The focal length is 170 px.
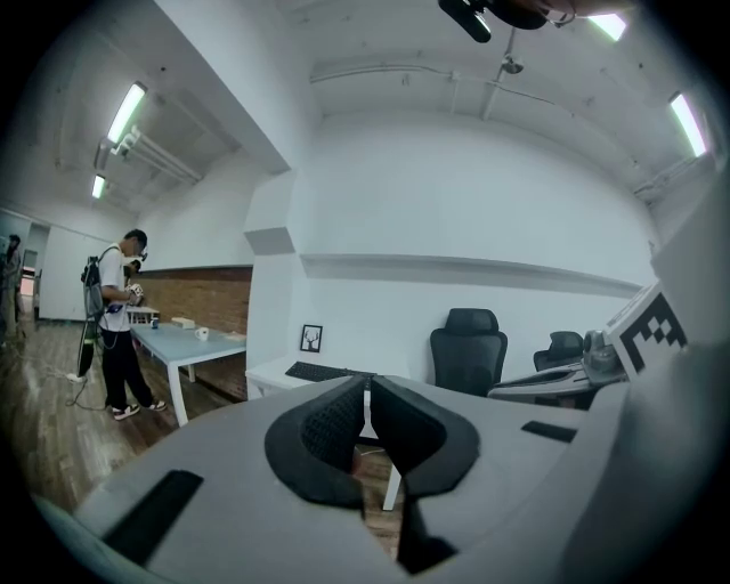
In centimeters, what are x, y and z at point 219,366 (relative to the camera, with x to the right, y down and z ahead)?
(-154.4, 80.1, 139.1)

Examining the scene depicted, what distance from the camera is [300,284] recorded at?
124.1 cm

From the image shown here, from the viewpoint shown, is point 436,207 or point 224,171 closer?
point 436,207

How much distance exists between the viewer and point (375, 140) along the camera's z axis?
1245 millimetres

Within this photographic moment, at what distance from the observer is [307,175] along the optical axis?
48.13 inches

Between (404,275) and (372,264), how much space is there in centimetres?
25.4

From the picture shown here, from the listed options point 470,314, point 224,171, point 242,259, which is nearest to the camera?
point 470,314

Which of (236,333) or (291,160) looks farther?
(236,333)

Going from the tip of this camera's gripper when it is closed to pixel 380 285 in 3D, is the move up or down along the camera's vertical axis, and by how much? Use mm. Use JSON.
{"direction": "up", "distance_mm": 89}

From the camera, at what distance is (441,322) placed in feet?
3.819

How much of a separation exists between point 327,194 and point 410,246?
764 millimetres

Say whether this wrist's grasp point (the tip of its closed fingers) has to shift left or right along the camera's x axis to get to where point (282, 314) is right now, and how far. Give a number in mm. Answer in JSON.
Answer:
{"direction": "left", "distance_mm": 604}

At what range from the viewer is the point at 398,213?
3.736ft

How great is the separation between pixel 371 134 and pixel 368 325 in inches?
66.97

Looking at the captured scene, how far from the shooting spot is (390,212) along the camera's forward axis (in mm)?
1146

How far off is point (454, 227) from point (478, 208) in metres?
0.277

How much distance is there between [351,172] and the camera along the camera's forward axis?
122.9 centimetres

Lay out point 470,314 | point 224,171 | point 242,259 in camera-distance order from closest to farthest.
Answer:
point 470,314, point 242,259, point 224,171

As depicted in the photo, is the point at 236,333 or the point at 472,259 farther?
the point at 236,333

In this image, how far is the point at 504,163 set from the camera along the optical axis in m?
1.075

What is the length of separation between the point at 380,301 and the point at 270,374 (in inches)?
32.86

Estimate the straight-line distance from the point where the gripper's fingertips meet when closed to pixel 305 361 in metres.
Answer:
1.048

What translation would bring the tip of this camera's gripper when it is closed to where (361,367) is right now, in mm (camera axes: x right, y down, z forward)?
(-44, 420, 886)

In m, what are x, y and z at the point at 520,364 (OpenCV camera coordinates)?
(1.208, 0.583, 1.024)

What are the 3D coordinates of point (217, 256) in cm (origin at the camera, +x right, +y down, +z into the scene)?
(-149.5, -34.5, 138.6)

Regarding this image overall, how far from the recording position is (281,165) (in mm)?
1064

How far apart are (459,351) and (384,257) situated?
0.812 metres
